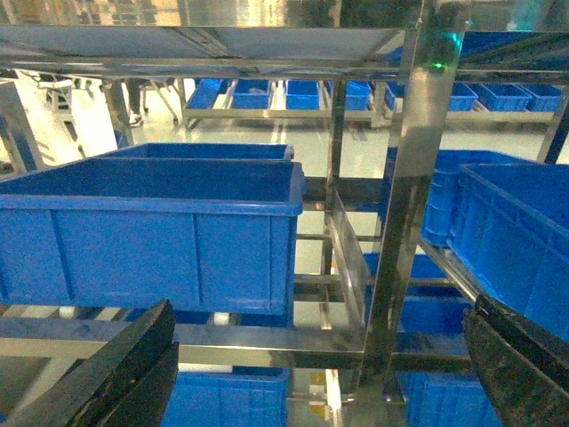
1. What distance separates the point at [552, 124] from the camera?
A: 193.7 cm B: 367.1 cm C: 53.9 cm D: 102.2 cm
D: 102.2 cm
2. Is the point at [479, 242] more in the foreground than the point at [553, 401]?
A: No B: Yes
A: No
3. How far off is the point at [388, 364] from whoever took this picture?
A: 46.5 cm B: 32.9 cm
A: 46.5 cm
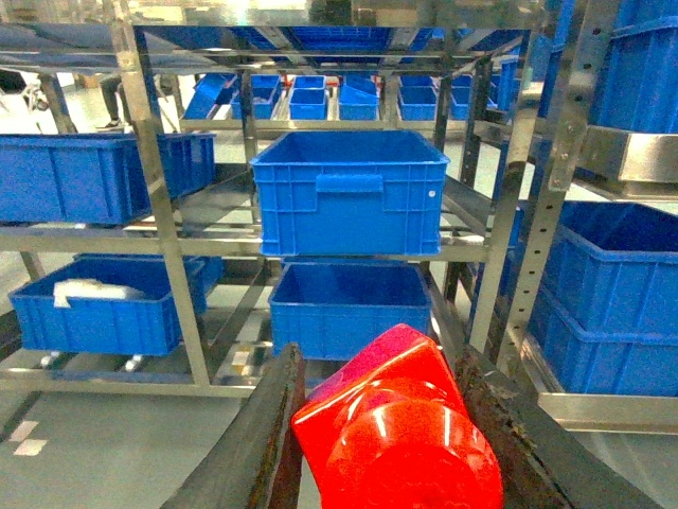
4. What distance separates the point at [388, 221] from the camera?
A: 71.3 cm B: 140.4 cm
A: 71.3 cm
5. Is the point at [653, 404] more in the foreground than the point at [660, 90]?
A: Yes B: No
B: No
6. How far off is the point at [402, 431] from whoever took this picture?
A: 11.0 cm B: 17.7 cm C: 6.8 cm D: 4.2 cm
C: 6.8 cm
